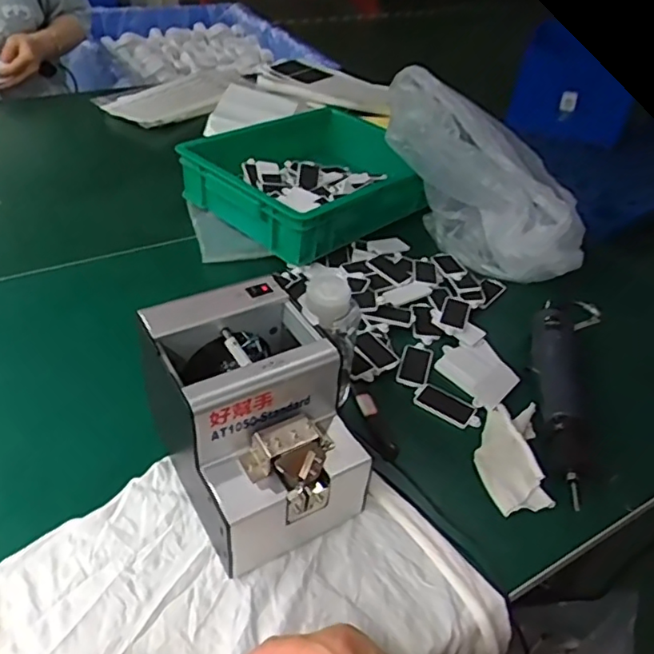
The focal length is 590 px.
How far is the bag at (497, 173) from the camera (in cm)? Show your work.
Opposite edges: (395, 74), (569, 272)
Physical size ≈ 35.6 cm
Size in pixels = √((569 - 395)² + (272 - 74)²) = 264 px
Distance from the camera = focal length · physical size / size in pixels = 590 · 35.6 / 264 = 79.6 cm
